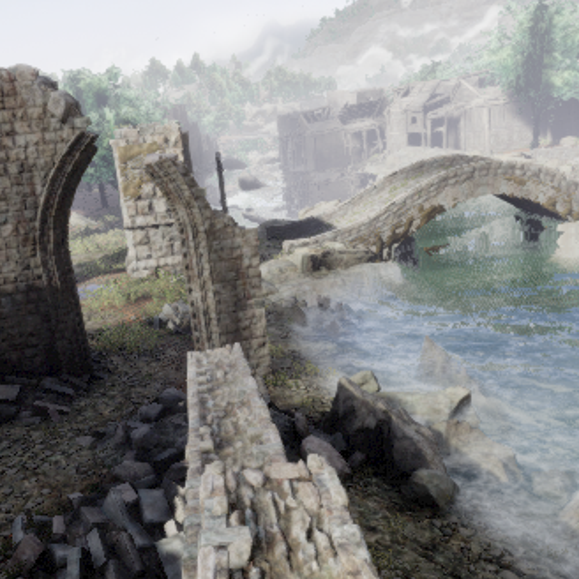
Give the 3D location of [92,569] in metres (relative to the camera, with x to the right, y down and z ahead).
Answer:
(-2.40, 3.36, 6.80)

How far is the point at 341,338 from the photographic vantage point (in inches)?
741

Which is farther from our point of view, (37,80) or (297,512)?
(37,80)

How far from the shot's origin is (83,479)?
9271mm

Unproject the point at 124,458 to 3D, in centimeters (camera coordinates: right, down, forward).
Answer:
(-291, 291, 976)

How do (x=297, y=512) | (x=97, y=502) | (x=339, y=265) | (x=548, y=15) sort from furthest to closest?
(x=548, y=15)
(x=339, y=265)
(x=97, y=502)
(x=297, y=512)

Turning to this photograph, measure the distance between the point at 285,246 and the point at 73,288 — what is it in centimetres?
1461

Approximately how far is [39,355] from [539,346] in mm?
15701

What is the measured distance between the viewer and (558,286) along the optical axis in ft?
82.0

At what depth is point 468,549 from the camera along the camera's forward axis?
871 cm

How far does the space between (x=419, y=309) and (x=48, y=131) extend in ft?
53.2

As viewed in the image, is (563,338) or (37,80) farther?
(563,338)

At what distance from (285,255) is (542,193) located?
13130 millimetres

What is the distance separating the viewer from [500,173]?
27798mm

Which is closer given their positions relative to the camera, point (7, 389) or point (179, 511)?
point (179, 511)

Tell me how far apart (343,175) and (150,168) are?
6757cm

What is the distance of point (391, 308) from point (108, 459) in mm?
14886

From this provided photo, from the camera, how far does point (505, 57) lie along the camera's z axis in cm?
5268

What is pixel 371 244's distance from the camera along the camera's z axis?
27147 mm

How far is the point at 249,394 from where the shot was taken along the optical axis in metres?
7.09

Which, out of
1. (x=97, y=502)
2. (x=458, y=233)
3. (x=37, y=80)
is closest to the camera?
(x=97, y=502)

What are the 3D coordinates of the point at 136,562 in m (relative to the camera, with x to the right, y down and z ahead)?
(-1.83, 3.20, 6.69)

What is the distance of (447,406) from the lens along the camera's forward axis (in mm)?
12836
